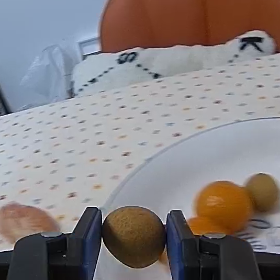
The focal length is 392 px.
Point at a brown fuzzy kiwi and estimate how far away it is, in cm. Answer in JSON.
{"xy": [133, 237], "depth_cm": 12.3}
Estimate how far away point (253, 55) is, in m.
0.68
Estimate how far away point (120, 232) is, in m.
0.12
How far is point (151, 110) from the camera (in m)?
0.47
